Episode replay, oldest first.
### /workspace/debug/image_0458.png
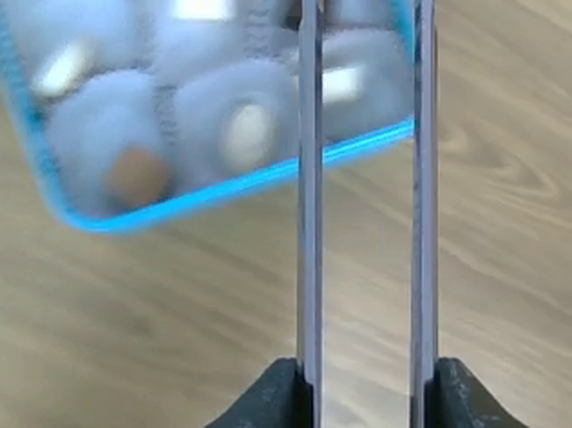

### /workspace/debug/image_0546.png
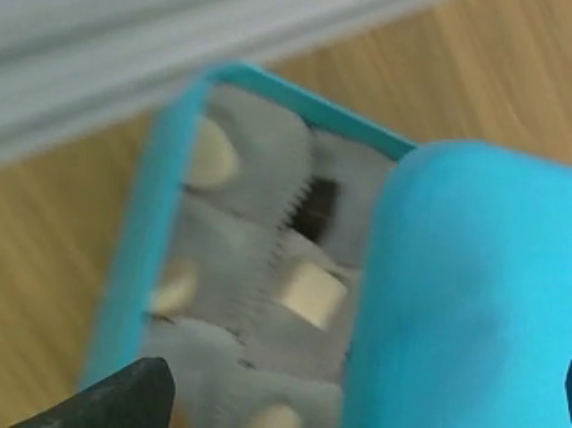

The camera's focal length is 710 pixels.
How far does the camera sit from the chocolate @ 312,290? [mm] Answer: 343 mm
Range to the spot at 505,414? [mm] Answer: 179 mm
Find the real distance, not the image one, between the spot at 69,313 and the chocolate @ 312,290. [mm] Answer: 110 mm
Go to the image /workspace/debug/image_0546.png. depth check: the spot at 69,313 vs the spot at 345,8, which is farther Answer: the spot at 345,8
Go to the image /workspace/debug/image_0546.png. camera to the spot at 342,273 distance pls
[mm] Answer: 351 mm
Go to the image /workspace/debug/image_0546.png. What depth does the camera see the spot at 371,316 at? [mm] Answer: 175 mm
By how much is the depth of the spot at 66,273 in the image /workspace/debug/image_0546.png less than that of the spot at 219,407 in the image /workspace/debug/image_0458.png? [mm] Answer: 54 mm
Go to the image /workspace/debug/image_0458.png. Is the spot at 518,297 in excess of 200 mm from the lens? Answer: yep
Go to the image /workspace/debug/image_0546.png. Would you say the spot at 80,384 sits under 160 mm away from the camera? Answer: nope
